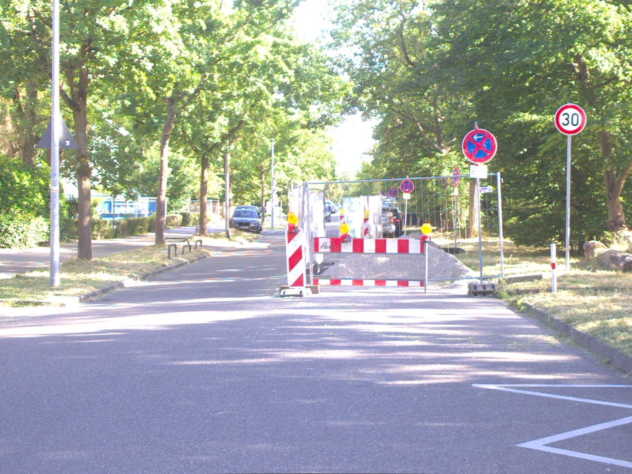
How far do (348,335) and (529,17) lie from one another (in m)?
20.0

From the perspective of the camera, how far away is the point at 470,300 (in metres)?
22.7

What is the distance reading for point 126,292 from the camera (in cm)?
2717

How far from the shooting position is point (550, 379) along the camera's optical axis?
12.1m

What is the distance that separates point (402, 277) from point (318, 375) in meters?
16.7

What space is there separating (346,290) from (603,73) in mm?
12412

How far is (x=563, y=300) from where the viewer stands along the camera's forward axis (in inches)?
775

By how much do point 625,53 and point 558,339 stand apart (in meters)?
15.5

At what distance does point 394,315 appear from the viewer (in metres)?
19.0

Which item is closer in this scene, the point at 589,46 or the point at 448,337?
the point at 448,337

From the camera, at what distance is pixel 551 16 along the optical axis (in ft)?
103

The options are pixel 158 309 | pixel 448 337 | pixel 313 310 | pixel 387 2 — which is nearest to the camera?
pixel 448 337

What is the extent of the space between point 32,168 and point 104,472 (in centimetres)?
4209

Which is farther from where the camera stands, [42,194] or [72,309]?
[42,194]

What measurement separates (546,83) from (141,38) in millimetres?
10487

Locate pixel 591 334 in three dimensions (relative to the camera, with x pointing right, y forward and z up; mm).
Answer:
(3085, 15160, -1087)

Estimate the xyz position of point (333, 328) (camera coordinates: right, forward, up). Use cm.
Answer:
(23, 1716, -116)

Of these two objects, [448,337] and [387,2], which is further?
[387,2]

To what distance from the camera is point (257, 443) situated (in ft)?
29.4

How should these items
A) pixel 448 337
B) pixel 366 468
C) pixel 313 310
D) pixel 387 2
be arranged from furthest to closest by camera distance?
1. pixel 387 2
2. pixel 313 310
3. pixel 448 337
4. pixel 366 468

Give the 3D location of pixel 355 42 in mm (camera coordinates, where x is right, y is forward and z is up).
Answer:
(1816, 61961, 8865)

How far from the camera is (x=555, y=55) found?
29742 millimetres

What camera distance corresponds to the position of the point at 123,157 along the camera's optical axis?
213 ft
